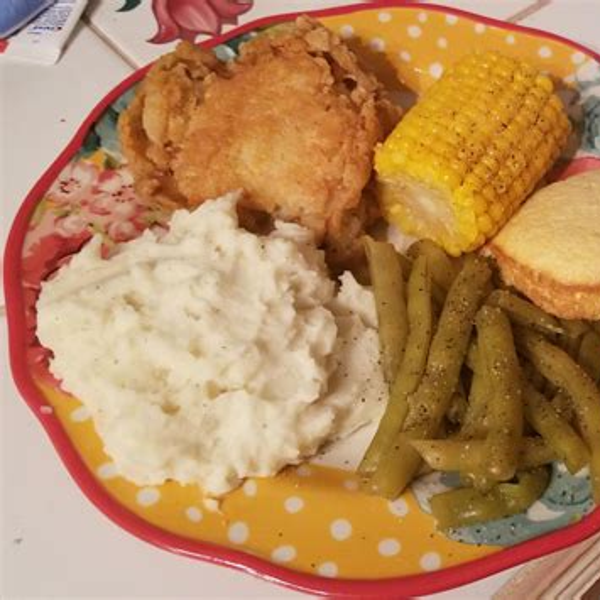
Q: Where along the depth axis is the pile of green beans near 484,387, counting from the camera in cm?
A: 47.8 cm
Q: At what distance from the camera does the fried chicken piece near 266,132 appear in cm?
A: 51.9 cm
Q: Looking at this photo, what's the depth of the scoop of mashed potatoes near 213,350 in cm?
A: 46.1 cm
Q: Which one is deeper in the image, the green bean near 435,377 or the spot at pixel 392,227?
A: the spot at pixel 392,227
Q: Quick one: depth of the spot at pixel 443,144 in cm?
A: 50.9 cm
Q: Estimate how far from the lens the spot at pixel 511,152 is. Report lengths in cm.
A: 51.9 cm
